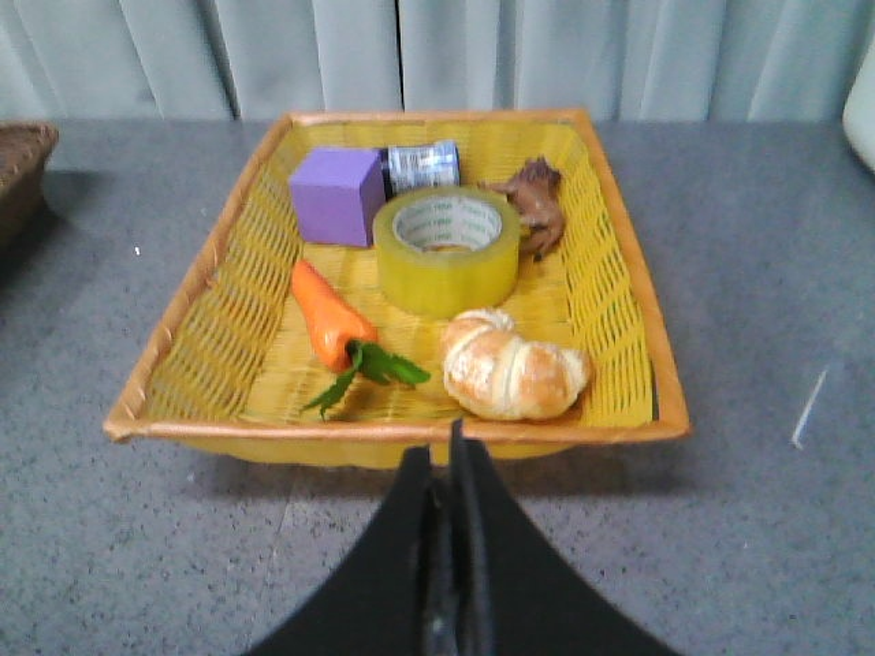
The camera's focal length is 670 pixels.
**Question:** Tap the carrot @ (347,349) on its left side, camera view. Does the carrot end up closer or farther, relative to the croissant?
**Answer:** Closer.

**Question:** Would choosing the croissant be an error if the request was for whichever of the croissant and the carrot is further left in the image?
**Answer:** Yes.

